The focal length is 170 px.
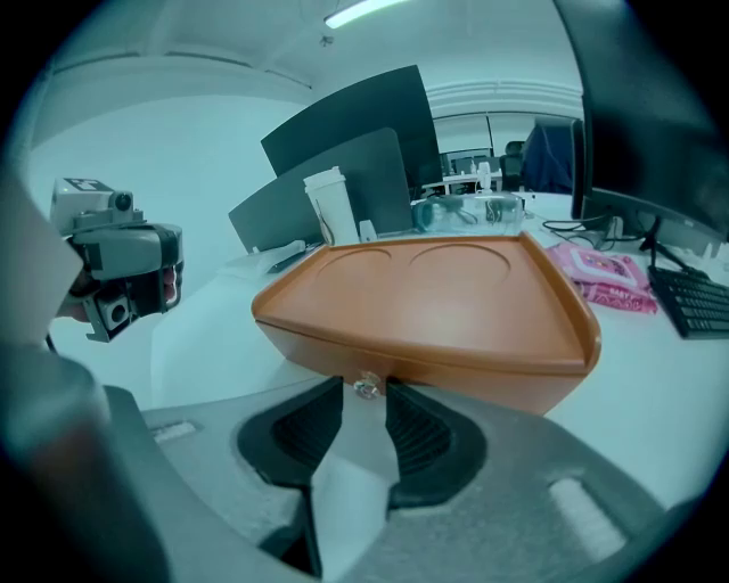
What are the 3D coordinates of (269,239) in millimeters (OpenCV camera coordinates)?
(-400, -211, 644)

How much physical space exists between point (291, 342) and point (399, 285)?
0.106m

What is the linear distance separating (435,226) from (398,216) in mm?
98

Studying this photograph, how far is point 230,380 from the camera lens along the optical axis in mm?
180

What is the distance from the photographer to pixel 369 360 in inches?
4.22

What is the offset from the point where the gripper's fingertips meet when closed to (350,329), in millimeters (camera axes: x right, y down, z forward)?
(-2, -28, -2)

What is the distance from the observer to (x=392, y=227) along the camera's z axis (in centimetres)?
42.4

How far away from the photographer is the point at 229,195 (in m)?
0.866

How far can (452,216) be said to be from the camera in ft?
1.243

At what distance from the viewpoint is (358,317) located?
0.113m

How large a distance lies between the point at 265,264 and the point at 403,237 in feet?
1.220

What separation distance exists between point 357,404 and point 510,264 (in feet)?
0.577

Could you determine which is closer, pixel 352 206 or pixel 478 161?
pixel 352 206

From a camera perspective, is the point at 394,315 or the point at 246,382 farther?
the point at 246,382

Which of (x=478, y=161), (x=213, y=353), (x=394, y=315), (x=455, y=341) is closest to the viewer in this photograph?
(x=455, y=341)

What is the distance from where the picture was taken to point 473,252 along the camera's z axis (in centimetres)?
13.9

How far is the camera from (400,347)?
0.086 meters

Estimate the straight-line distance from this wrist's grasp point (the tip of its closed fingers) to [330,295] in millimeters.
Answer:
65

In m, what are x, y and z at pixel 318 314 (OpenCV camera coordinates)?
(-0.035, 0.019, 0.126)

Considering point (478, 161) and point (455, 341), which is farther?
point (478, 161)

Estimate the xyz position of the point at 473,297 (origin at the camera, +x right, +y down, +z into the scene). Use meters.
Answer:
(0.068, 0.005, 0.098)

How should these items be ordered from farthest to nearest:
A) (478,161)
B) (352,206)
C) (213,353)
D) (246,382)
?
(478,161)
(352,206)
(213,353)
(246,382)

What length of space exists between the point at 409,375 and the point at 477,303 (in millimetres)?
64

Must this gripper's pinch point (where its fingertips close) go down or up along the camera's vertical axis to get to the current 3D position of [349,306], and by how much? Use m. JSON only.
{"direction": "up", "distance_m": 0.041}

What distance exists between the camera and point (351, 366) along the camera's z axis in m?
0.125

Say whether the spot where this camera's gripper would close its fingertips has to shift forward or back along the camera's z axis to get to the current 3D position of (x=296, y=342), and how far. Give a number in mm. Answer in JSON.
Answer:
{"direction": "forward", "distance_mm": 30}
